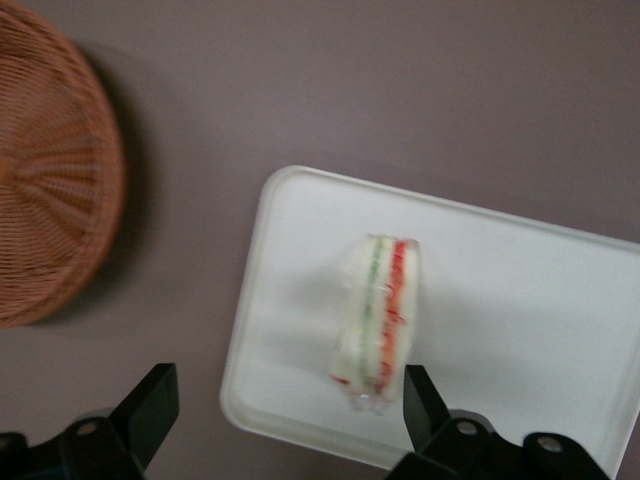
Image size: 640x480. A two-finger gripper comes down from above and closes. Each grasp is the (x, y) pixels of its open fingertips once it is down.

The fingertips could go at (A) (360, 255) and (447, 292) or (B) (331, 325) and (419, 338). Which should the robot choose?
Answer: B

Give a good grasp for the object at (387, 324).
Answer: [[332, 314], [421, 333]]

